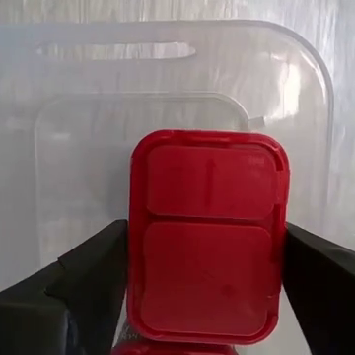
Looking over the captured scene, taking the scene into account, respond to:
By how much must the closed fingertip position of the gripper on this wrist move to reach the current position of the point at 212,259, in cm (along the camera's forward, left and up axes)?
(-1.5, -0.2, -0.5)

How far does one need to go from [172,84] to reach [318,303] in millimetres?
132

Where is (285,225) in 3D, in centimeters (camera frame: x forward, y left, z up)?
(9.8, -3.3, -1.5)

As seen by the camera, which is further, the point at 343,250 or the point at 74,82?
the point at 74,82

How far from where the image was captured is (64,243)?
187mm

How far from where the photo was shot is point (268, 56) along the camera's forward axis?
17.3 cm

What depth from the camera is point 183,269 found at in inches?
3.74

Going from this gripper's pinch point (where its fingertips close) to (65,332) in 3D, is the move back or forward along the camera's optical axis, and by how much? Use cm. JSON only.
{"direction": "back", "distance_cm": 4.9}

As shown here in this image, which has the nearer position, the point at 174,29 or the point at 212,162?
the point at 212,162

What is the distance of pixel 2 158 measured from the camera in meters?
0.18

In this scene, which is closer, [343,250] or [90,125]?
[343,250]

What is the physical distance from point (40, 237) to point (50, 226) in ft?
0.03

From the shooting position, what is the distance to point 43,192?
0.604 feet

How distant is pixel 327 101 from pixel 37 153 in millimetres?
164

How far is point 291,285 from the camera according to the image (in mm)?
95

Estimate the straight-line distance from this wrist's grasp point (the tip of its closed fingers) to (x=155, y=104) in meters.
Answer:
0.09

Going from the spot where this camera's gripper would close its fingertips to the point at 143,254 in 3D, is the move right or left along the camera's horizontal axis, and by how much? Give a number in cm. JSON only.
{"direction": "left", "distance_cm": 1.8}

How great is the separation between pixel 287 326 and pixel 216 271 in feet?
0.40

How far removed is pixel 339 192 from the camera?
179mm

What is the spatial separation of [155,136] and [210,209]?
0.089ft

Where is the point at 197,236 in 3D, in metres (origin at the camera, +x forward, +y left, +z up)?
(0.094, -0.006, -0.017)

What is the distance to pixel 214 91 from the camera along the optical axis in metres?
0.17

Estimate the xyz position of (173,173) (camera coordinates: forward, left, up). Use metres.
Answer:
(0.094, 0.001, 0.001)

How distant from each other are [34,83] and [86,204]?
0.07m

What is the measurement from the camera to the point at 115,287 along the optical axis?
0.09 meters
